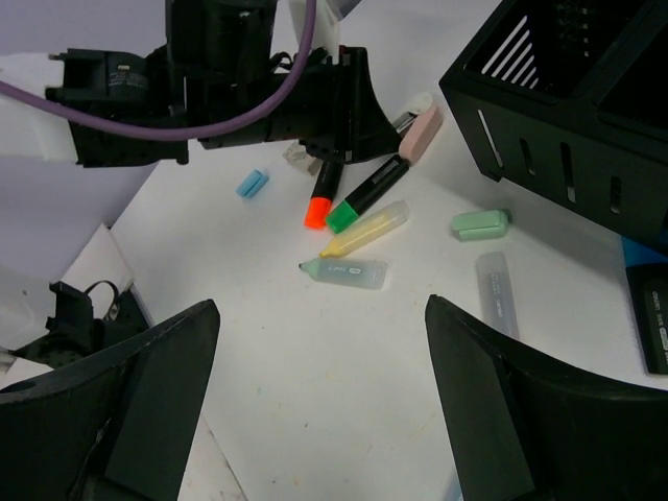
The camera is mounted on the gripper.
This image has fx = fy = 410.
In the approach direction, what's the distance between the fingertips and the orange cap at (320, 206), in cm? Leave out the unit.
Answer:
25
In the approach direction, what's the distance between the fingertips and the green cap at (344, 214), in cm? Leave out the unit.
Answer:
23
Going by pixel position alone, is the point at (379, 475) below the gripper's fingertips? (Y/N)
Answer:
Y
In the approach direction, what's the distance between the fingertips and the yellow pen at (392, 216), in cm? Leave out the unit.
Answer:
21
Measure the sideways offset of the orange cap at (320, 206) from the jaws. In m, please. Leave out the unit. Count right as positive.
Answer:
-0.01
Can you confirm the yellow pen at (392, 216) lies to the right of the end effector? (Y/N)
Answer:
Y
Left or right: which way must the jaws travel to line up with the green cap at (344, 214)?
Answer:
right
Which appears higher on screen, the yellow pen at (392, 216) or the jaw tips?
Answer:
the yellow pen at (392, 216)
